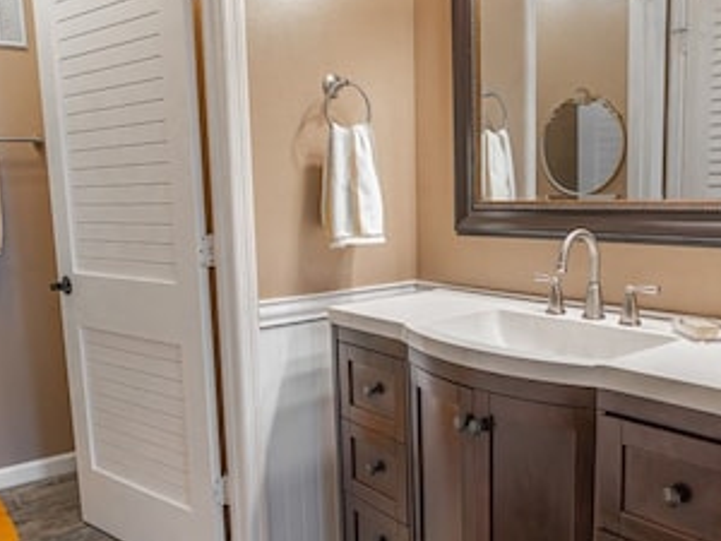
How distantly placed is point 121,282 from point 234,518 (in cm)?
85

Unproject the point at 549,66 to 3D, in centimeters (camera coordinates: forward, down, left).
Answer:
(203, -57, -54)

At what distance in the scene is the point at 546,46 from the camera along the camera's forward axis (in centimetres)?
203

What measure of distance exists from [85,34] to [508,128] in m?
1.38

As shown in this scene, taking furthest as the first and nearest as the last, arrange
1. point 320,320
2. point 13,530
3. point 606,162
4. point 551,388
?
point 13,530 → point 320,320 → point 606,162 → point 551,388

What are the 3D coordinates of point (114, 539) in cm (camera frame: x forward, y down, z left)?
(265, 102, 93)

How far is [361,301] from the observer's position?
231 cm

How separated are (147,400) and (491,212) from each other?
4.21 ft

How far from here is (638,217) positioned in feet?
5.93

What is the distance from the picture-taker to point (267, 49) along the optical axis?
209 centimetres

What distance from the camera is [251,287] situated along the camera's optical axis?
6.78 feet

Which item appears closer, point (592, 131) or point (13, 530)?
point (592, 131)

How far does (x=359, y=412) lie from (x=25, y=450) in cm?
193

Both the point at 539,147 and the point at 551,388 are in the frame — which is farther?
the point at 539,147

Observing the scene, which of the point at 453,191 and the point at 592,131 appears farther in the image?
the point at 453,191

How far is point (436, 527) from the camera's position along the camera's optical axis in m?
1.73

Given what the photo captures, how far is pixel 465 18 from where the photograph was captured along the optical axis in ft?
7.27

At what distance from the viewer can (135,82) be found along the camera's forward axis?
2.20m

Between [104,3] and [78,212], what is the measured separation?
70cm

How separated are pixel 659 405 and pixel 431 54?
1514 millimetres

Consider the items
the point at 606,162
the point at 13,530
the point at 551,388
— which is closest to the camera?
the point at 551,388

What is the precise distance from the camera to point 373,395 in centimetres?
192

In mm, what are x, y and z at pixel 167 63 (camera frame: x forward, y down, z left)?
(2091, -592, 556)
